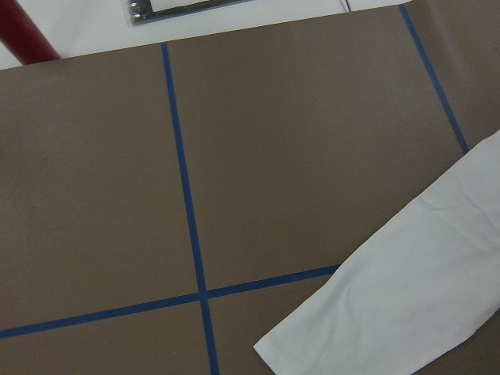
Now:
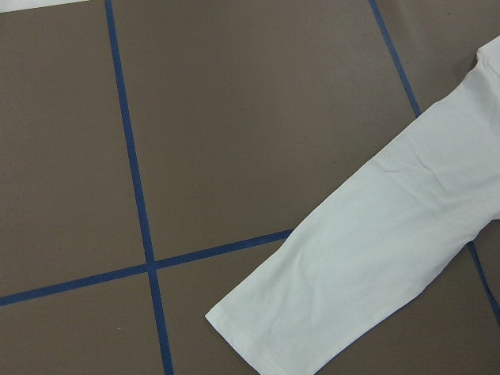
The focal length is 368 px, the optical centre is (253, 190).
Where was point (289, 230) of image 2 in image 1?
[336, 266]
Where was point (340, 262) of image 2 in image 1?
[386, 300]
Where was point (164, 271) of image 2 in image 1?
[216, 301]
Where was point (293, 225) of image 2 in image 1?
[339, 261]
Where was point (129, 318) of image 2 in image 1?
[182, 344]
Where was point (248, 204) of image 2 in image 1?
[296, 238]
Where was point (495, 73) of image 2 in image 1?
out of view
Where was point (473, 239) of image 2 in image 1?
out of view
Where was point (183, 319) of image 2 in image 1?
[233, 348]
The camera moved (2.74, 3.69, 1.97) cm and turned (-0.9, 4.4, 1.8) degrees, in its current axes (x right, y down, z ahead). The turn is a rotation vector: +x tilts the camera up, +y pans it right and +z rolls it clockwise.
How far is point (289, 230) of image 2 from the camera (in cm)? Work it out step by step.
Same point in image 1: (336, 266)
Lens distortion: small
Without the rotation = (336, 266) rotated by (0.9, -4.4, -1.8) degrees = (309, 257)
Parallax in y = 257 - 230 = 27 px
Pixels from centre = 257 - 190 = 67 px
Depth = (focal length · move down - pixels from centre · move ahead) / parallax = (368 · 3.69 - 67 · 1.97) / 27 = (1357.92 - 131.99) / 27 = 1225.93 / 27 = 45.4 cm
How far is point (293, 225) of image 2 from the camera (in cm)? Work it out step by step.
Same point in image 1: (339, 261)
Lens distortion: small
Without the rotation = (339, 261) rotated by (0.9, -4.4, -1.8) degrees = (312, 252)
Parallax in y = 252 - 225 = 27 px
Pixels from centre = 252 - 190 = 62 px
Depth = (focal length · move down - pixels from centre · move ahead) / parallax = (368 · 3.69 - 62 · 1.97) / 27 = (1357.92 - 122.14) / 27 = 1235.78 / 27 = 45.8 cm
